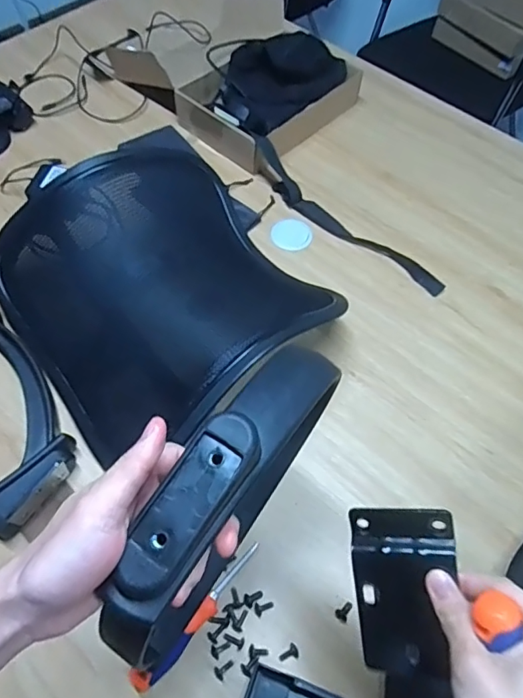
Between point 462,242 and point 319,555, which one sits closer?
point 319,555

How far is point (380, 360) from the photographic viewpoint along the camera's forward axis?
2.474 feet

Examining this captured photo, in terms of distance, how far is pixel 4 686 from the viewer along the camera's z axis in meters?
0.50

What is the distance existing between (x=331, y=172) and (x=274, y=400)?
2.263 feet

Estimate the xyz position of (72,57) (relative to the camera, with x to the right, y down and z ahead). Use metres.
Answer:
(-0.412, -0.634, 1.118)

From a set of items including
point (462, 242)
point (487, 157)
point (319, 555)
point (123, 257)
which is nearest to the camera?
point (319, 555)

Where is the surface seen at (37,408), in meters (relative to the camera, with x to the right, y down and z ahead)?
(-0.289, 0.077, 0.662)

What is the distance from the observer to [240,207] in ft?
2.81

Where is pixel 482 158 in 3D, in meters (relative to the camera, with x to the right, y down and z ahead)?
(0.412, -0.355, 0.959)

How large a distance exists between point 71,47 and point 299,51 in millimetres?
501

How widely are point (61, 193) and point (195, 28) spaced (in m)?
0.65

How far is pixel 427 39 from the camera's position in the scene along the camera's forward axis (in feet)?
5.83

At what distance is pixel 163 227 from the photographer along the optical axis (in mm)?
779

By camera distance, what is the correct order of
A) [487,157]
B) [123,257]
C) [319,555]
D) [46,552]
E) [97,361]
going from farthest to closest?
[487,157]
[123,257]
[97,361]
[319,555]
[46,552]

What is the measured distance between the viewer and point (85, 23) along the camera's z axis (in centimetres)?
108.5

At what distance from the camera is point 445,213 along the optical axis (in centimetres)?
89.9

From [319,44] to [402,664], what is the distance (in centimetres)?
103.2

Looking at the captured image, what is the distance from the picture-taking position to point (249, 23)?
1143 millimetres

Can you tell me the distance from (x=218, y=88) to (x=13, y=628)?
3.222 ft

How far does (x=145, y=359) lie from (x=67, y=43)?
2.745 ft

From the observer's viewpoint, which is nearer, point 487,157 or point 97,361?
point 97,361

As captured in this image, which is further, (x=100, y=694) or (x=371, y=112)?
(x=371, y=112)

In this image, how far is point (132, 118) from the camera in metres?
1.01
